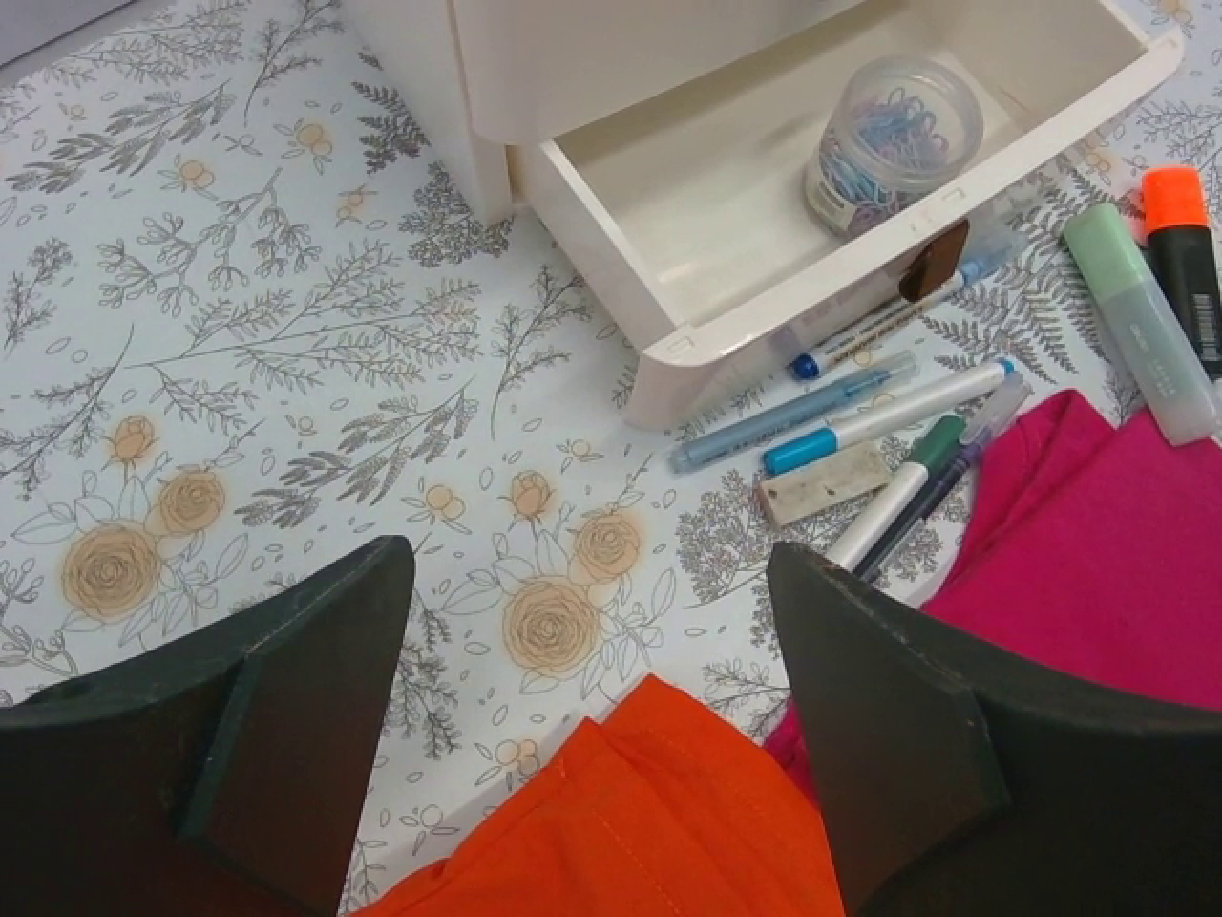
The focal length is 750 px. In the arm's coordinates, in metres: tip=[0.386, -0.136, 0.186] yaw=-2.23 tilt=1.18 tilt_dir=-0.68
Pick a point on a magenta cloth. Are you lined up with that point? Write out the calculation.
Magenta cloth: pixel (1083, 572)
Where the gripper would land, going straight down: (573, 628)
Offset right in the picture ≈ 0.207 m
Offset up in the picture ≈ 0.023 m
Picture right, in the arm's axes = (cos(yaw), sin(yaw)) = (cos(-2.23), sin(-2.23)) = (-0.612, -0.790)
Picture up, in the arm's axes = (-sin(yaw), cos(yaw)) = (0.790, -0.612)
Move = offset right × picture right + offset up × picture up = 0.207 × (-0.612, -0.790) + 0.023 × (0.790, -0.612) = (-0.109, -0.178) m
Target = tip + move = (0.386, -0.136) + (-0.109, -0.178) = (0.277, -0.314) m
Length of the move = √((-0.109)² + (-0.178)²) = 0.209 m
Lined up (within 0.02 m)? 0.209 ≥ 0.02, so no
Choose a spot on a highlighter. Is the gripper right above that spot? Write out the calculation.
Highlighter: pixel (1169, 373)
Where the gripper would land, going straight down: (573, 628)
Offset right in the picture ≈ 0.257 m
Offset up in the picture ≈ 0.109 m
Picture right, in the arm's axes = (cos(yaw), sin(yaw)) = (cos(-2.23), sin(-2.23)) = (-0.612, -0.790)
Picture up, in the arm's axes = (-sin(yaw), cos(yaw)) = (0.790, -0.612)
Move = offset right × picture right + offset up × picture up = 0.257 × (-0.612, -0.790) + 0.109 × (0.790, -0.612) = (-0.071, -0.270) m
Target = tip + move = (0.386, -0.136) + (-0.071, -0.270) = (0.315, -0.406) m
Length of the move = √((-0.071)² + (-0.270)²) = 0.279 m
Lined up (within 0.02 m)? 0.279 ≥ 0.02, so no
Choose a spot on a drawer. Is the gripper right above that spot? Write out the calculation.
Drawer: pixel (673, 201)
Where the gripper would land, going straight down: (573, 628)
Offset right in the picture ≈ 0.044 m
Offset up in the picture ≈ 0.201 m
Picture right, in the arm's axes = (cos(yaw), sin(yaw)) = (cos(-2.23), sin(-2.23)) = (-0.612, -0.790)
Picture up, in the arm's axes = (-sin(yaw), cos(yaw)) = (0.790, -0.612)
Move = offset right × picture right + offset up × picture up = 0.044 × (-0.612, -0.790) + 0.201 × (0.790, -0.612) = (0.132, -0.158) m
Target = tip + move = (0.386, -0.136) + (0.132, -0.158) = (0.518, -0.294) m
Length of the move = √(0.132² + (-0.158)²) = 0.206 m
Lined up (within 0.02 m)? 0.206 ≥ 0.02, so no
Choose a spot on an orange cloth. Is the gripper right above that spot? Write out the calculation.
Orange cloth: pixel (659, 812)
Where the gripper would land, going straight down: (573, 628)
Offset right in the picture ≈ 0.030 m
Offset up in the picture ≈ -0.065 m
Picture right, in the arm's axes = (cos(yaw), sin(yaw)) = (cos(-2.23), sin(-2.23)) = (-0.612, -0.790)
Picture up, in the arm's axes = (-sin(yaw), cos(yaw)) = (0.790, -0.612)
Move = offset right × picture right + offset up × picture up = 0.030 × (-0.612, -0.790) + (-0.065) × (0.790, -0.612) = (-0.070, 0.016) m
Target = tip + move = (0.386, -0.136) + (-0.070, 0.016) = (0.316, -0.120) m
Length of the move = √((-0.070)² + 0.016²) = 0.072 m
Lined up (within 0.02 m)? 0.072 ≥ 0.02, so no
